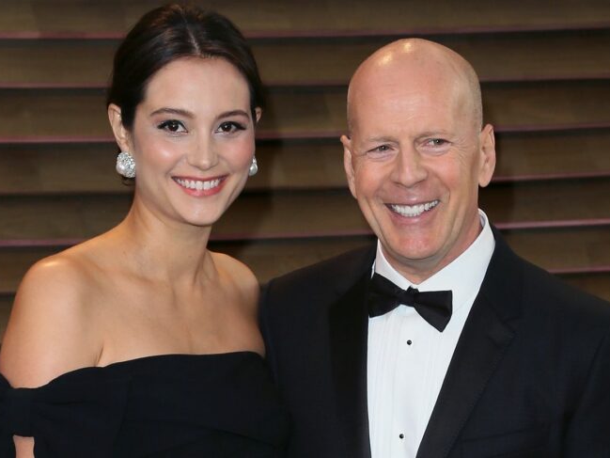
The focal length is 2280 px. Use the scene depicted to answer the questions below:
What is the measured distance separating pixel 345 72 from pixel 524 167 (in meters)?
0.76

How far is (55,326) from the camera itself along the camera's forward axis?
4.72m

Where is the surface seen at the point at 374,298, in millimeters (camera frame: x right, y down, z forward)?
(149, 149, 4896)

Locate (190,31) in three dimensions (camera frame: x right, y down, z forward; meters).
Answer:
(-0.26, -0.44, 5.13)

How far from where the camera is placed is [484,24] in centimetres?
801

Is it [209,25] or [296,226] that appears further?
[296,226]

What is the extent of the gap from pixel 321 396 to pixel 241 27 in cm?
302

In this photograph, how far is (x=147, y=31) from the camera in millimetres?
5107

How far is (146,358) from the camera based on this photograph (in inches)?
196

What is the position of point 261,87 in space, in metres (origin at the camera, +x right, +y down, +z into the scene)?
(-0.10, -0.33, 5.40)

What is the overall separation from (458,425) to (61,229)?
3550 mm

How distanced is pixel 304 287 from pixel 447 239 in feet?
2.25

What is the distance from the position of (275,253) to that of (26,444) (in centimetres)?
347

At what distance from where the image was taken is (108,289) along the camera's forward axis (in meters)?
5.02

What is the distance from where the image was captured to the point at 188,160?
508 centimetres

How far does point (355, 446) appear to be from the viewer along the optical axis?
15.4ft

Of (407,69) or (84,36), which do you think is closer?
(407,69)

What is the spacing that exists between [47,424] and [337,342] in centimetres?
68

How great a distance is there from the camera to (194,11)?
5.24 metres

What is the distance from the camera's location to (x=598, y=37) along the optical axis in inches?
326
